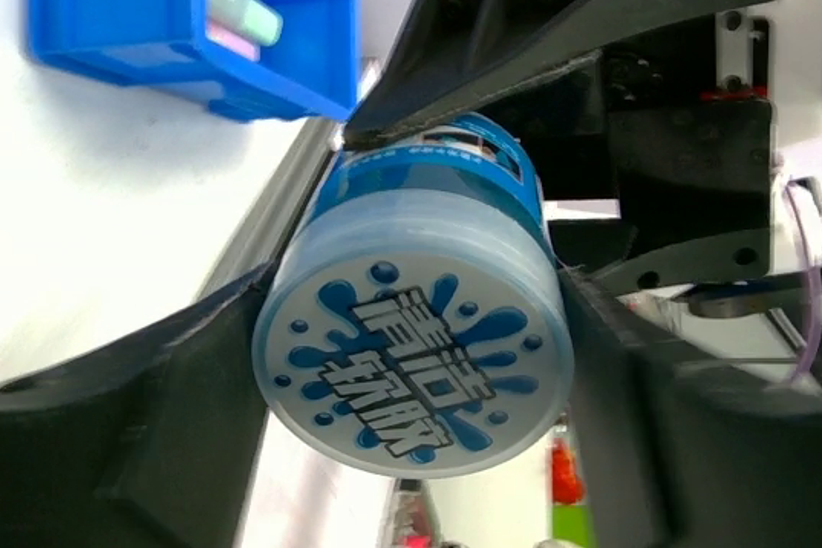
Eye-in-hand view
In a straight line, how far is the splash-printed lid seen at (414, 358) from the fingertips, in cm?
3.4 cm.
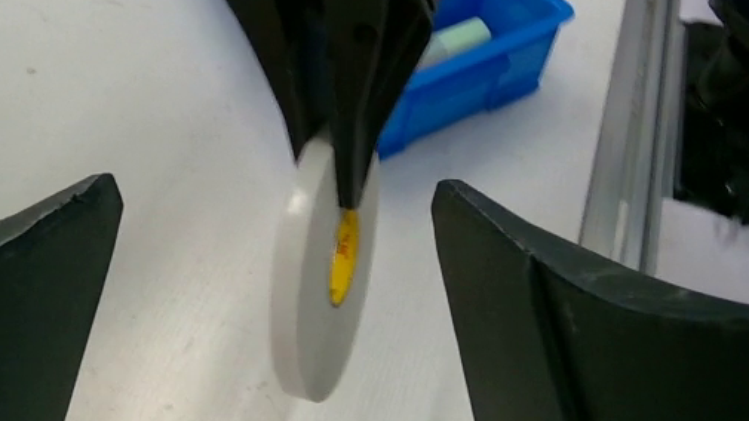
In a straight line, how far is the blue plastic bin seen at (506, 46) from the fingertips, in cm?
32.3 cm.
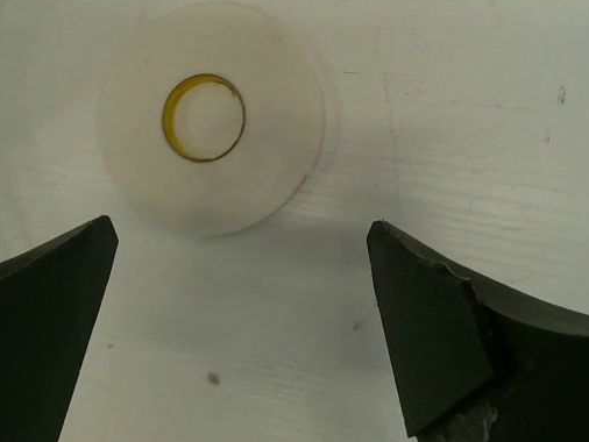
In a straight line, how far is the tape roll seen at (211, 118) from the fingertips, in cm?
8.9 cm.
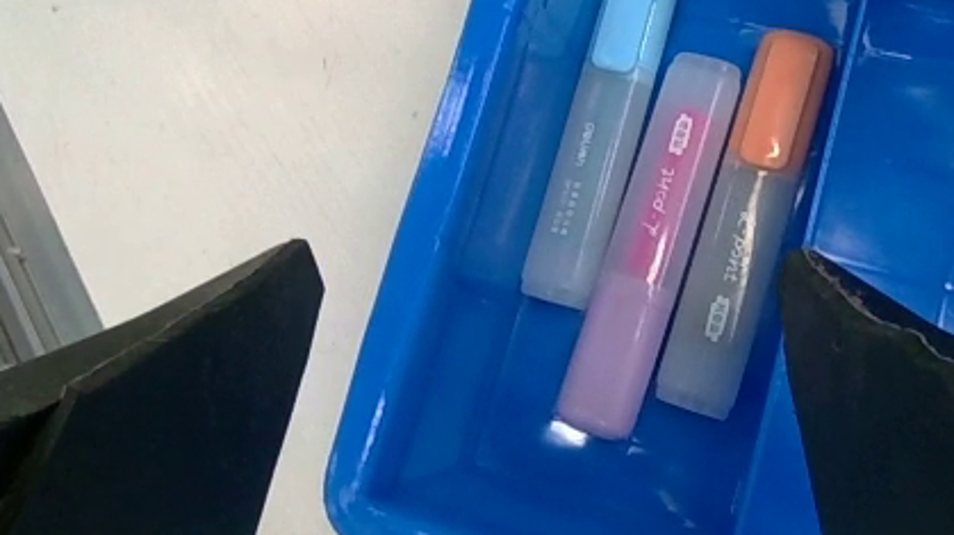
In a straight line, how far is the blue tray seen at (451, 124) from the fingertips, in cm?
7.5 cm.
